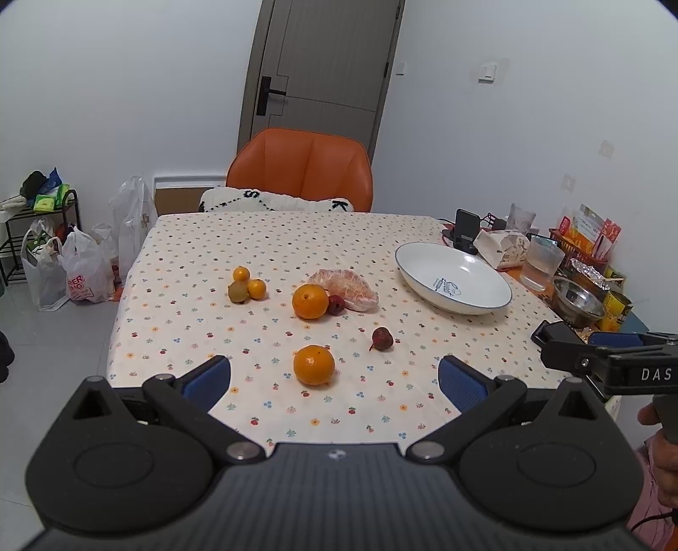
What is the distance between the small red fruit seen at (337, 304) and the dotted tablecloth seen at (178, 271), measured point to point (millimetres)?
Answer:
237
Work out how far the spot at pixel (263, 244) is from the camera's viewpoint. [millimetres]
Answer:
541
distance from camera to the small red fruit seen at (337, 304) (millimetres)?
Answer:
396
Which object has the greater depth, the dotted tablecloth seen at (178, 271) or the spot at pixel (420, 199)?
Answer:
spot at pixel (420, 199)
Range to the spot at pixel (507, 312) (millimetres)?
Answer:
487
Which is nearer to the camera, would you say: the spot at pixel (525, 404) or the spot at pixel (123, 165)?
Answer:
spot at pixel (525, 404)
For the spot at pixel (536, 330) and the spot at pixel (482, 382), whose distance to the camera is larger?
Answer:
spot at pixel (536, 330)
